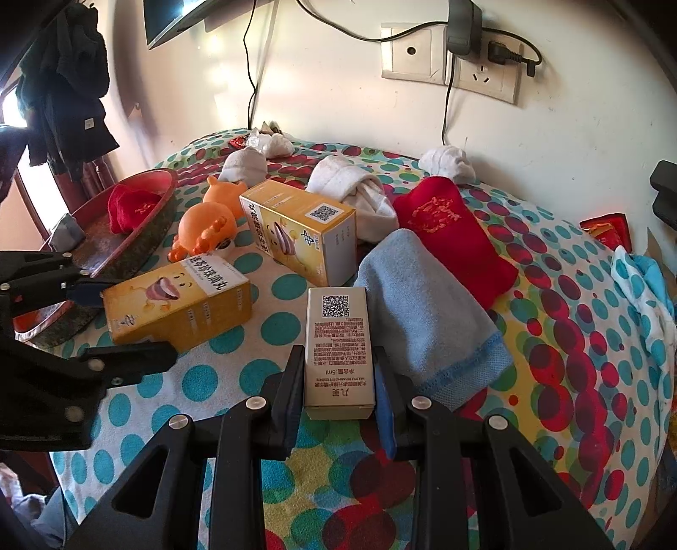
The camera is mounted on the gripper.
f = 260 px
What distance separates pixel <505, 334> from the camera (m)? Number only.
Answer: 0.141
is pixel <194, 254> closer than 0.08 meters to the camera
Answer yes or no.
Answer: no
What is the depth value of pixel <331, 159> (m)? Number only.
Answer: 0.190
Depth ordering question: pixel <451, 369> in front of pixel <243, 418> relative to the camera? Answer yes or no.
Answer: no
